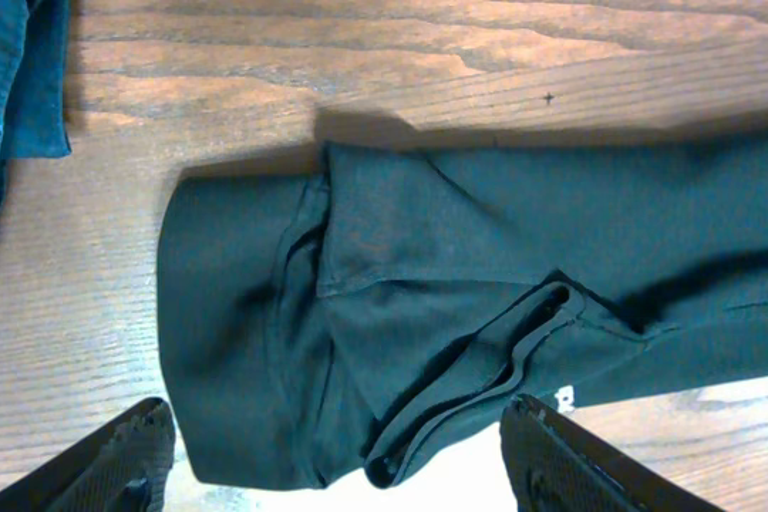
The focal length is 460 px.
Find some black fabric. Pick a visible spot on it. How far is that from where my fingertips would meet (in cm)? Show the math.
Where the fingertips would meet: at (334, 420), depth: about 9.5 cm
Black fabric: at (407, 286), depth: about 24.9 cm
Ahead = object depth - fingertip depth = 24.9 - 9.5 = 15.4 cm
Right of the fingertips: about 3.8 cm
Down from the fingertips: about -1.8 cm
Straight-line distance = sqrt(ahead^2 + right^2 + down^2) = sqrt(15.4^2 + 3.8^2 + (-1.8)^2) = 16.0 cm
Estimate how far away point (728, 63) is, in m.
0.27
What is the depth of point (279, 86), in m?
0.23
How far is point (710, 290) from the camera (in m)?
0.27
